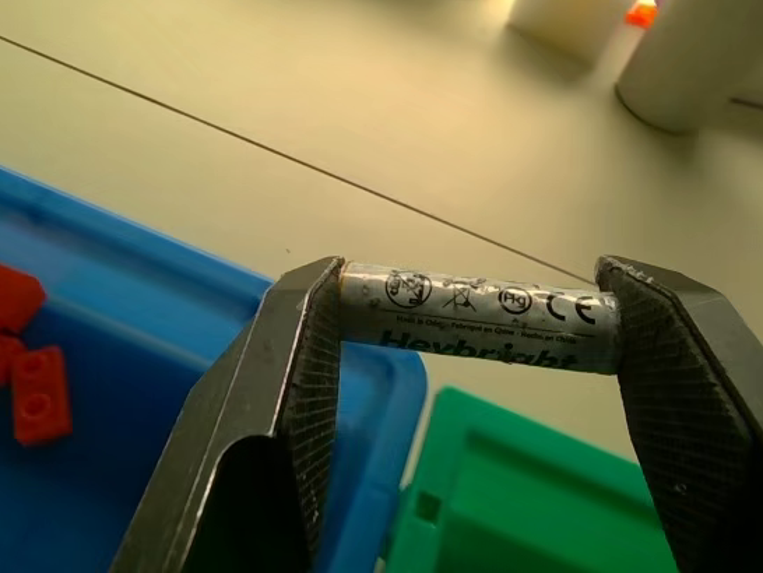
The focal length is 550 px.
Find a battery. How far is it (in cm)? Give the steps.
Position in the image: (477, 316)
Endpoints: (341, 302), (617, 335)
Apparent size = sqrt((617 - 341)**2 + (335 - 302)**2) = 278 px
Real size ~ 4.5 cm
Depth = focal length * real size / apparent size = 550 * 4.5 / 278 = 8.9 cm
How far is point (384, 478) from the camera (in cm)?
14.9
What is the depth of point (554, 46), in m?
0.424
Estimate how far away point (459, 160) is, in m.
0.325
